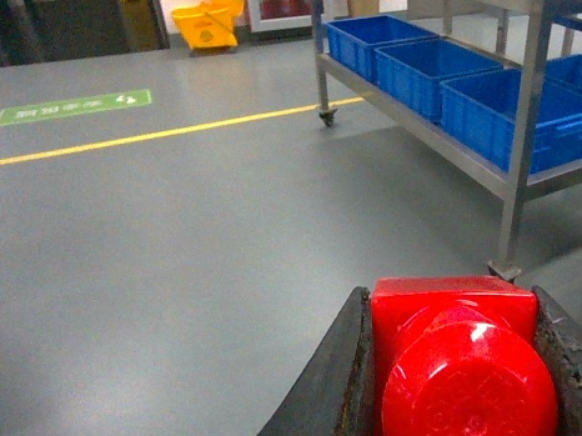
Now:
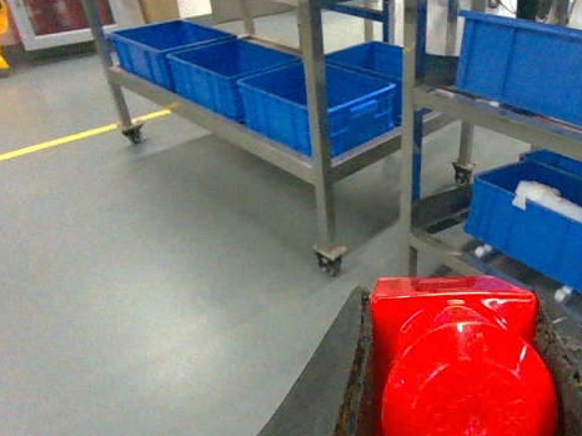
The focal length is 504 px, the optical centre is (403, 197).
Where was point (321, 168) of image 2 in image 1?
[516, 184]
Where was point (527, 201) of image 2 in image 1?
out of view
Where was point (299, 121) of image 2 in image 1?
[498, 132]
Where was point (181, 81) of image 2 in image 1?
[383, 75]
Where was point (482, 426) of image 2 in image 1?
moved
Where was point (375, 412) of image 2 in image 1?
on the gripper
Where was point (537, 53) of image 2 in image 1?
out of view
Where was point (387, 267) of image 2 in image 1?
[561, 300]
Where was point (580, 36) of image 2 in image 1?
out of view
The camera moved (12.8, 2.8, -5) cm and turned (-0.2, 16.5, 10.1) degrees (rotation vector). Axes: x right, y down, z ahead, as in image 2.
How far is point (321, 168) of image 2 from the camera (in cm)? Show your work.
In image 1: (516, 184)
Lens distortion: small
With the camera's turn undone = (516, 184) rotated by (0.2, -16.5, -10.1) degrees = (366, 176)
Shift in x = 366 - 321 = 45 px
Pixels from centre = 366 - 403 = -37 px
Depth = (focal length × move right - pixels from centre × move ahead) / shift = (504 × 12.8 - (-37) × (-5)) / 45 = (6451.2 - 185) / 45 = 6266.2 / 45 = 139.2 cm
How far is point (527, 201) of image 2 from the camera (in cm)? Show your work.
In image 1: out of view, so can't triangulate
Depth by eye ≈ 122.6 cm
